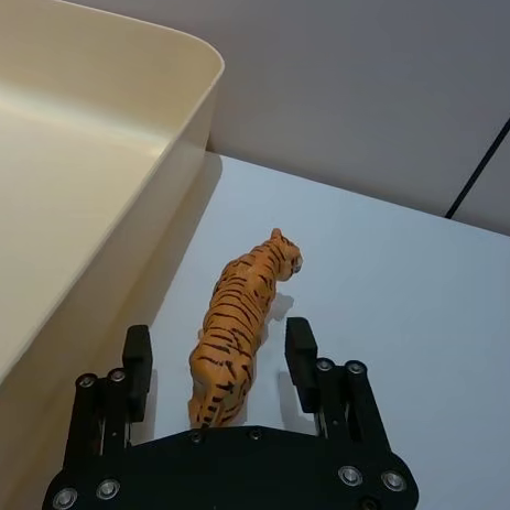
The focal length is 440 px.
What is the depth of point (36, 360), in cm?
12.6
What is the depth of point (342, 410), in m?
0.138
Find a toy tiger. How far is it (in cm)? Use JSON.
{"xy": [223, 358], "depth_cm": 14.7}
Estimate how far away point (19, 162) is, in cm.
29.3
